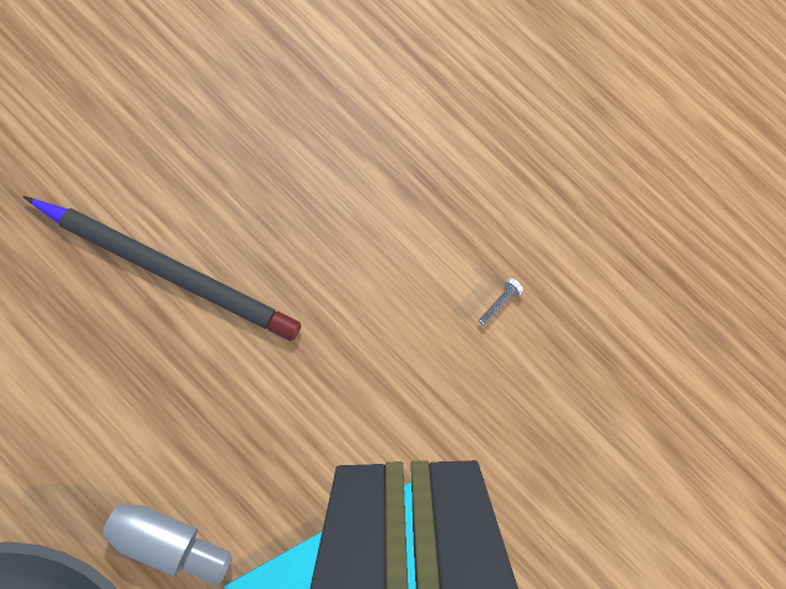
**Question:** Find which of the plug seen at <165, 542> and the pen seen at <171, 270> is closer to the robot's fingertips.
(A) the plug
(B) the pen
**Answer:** (A) the plug

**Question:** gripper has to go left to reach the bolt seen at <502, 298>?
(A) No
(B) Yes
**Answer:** (A) No

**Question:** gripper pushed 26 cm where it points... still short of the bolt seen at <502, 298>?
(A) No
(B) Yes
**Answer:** (A) No

